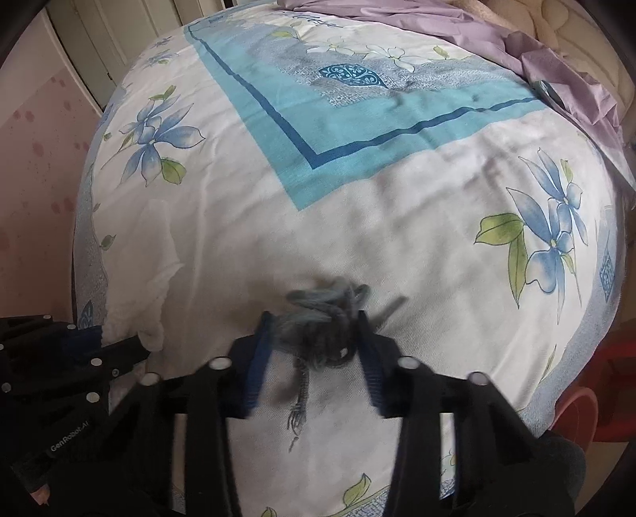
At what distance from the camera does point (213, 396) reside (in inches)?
2.49

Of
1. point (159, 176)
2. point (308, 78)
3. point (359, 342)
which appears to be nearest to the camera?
point (359, 342)

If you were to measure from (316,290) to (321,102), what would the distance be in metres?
0.197

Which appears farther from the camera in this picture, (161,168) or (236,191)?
(161,168)

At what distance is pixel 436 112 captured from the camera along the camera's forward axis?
0.209m

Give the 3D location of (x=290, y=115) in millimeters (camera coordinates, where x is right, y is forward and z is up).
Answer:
(-21, 205, 135)

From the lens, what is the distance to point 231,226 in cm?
16.4

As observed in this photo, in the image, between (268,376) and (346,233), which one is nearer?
(268,376)

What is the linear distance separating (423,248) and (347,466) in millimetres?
134

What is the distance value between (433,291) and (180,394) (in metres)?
0.129

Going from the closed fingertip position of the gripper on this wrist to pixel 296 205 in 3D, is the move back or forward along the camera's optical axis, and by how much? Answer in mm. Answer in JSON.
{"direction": "forward", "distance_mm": 34}

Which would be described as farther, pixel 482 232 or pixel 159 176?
pixel 159 176

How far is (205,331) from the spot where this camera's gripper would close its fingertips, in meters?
0.065

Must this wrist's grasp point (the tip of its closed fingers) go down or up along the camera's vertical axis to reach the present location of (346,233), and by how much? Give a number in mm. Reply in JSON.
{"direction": "up", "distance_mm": 51}

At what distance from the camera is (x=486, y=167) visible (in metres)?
0.170

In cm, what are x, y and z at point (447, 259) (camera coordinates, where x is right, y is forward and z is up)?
(8.1, 13.1, -0.2)

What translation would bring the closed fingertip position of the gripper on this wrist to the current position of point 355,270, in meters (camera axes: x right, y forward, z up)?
(0.023, 0.008, 0.029)

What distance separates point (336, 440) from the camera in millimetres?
101

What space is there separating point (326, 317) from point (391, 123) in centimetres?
18.9

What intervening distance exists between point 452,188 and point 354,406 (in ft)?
0.532

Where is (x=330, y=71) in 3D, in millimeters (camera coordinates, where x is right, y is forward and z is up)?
(24, 259, 248)

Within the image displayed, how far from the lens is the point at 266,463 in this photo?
99 millimetres

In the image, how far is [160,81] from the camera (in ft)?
1.028

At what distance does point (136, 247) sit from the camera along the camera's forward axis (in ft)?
0.494

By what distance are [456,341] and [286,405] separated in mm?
97

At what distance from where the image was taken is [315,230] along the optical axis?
15.4 centimetres

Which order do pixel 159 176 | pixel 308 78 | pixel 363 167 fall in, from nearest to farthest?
1. pixel 363 167
2. pixel 159 176
3. pixel 308 78
